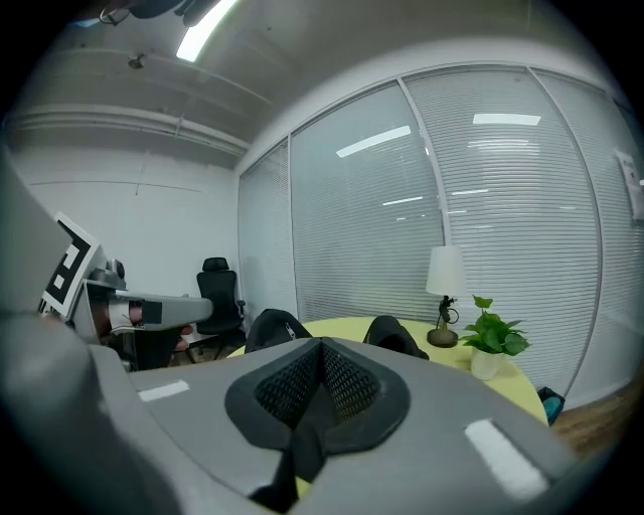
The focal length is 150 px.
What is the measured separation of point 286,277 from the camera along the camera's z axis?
1.369 meters

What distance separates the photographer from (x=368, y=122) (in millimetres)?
868

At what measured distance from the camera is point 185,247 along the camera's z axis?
158.1 cm

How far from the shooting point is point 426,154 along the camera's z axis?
2.246ft

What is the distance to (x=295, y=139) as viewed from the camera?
4.279ft

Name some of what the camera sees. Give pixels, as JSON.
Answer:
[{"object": "backpack", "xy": [277, 325]}]

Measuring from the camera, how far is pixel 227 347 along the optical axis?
1.624 metres

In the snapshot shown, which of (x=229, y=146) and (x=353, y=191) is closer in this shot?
(x=353, y=191)

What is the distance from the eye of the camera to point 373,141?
862 mm

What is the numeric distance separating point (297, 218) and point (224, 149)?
181.2 centimetres

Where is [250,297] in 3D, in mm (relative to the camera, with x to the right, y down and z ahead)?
(-925, 496, 1802)

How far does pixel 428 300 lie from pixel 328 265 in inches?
26.68

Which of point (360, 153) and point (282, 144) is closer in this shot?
point (360, 153)

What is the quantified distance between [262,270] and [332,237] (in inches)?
37.46

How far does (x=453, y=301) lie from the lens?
0.472 m

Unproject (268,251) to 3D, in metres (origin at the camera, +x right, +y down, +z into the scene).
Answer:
(-0.569, -0.067, 1.535)

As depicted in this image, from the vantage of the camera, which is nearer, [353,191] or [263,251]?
[353,191]

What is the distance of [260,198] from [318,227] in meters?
0.966
